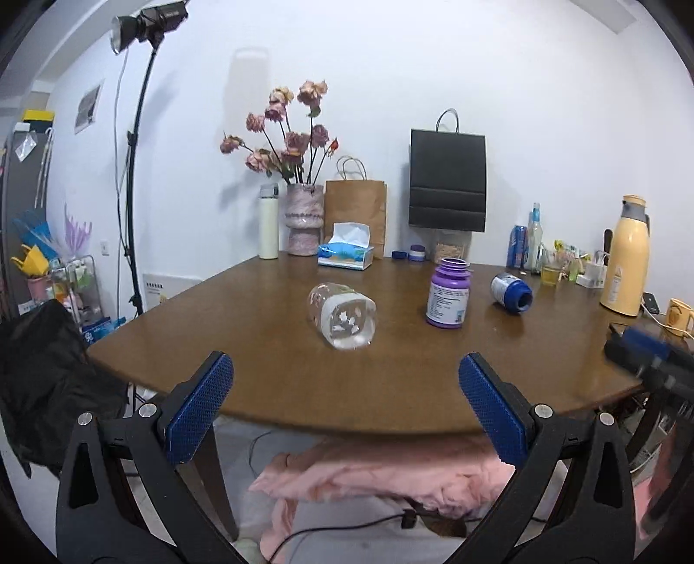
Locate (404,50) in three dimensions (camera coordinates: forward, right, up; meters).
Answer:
(0.748, 0.230, 0.883)

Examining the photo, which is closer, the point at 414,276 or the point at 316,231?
the point at 414,276

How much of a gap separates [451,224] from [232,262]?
2.789ft

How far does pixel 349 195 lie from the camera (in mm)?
879

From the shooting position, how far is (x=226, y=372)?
0.097 m

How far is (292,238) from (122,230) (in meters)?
1.048

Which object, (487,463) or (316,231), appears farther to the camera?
(316,231)

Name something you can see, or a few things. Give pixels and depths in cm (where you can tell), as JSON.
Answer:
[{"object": "yellow thermos", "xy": [625, 257]}, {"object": "clear glass cup", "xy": [342, 320]}, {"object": "blue bottle", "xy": [512, 290], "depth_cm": 42.9}, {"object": "tissue box", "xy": [347, 250], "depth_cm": 72.3}, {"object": "brown table", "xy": [269, 364], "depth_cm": 27.7}, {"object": "purple jar", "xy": [448, 292], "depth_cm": 36.6}]

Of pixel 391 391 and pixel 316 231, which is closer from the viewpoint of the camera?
pixel 391 391

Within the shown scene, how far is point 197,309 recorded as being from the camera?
398 mm

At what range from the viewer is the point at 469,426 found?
0.614 feet

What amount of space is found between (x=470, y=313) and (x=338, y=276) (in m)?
0.325

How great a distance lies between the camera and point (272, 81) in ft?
2.739

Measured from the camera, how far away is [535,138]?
2.528 ft

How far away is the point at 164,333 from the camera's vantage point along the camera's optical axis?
12.14 inches

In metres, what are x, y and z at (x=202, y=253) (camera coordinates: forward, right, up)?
(1.048, -0.621, 0.099)

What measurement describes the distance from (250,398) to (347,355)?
12.8 centimetres

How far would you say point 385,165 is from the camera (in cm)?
88.5
